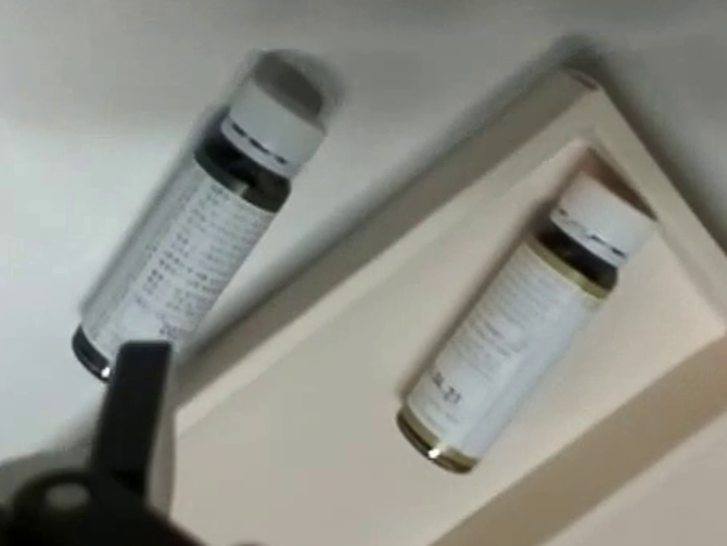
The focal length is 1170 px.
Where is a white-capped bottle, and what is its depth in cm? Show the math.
Position in the image: (548, 288)
Endpoints: (423, 452), (618, 197)
Span in the image = sqrt((618 - 423)**2 + (452 - 197)**2) = 321 px
True span ~ 7.7 cm
Distance = focal length * true span / span in the image = 1170 * 7.7 / 321 = 28.1 cm
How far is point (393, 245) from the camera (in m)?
0.272
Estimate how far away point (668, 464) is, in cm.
29.0
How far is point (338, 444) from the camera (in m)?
0.305
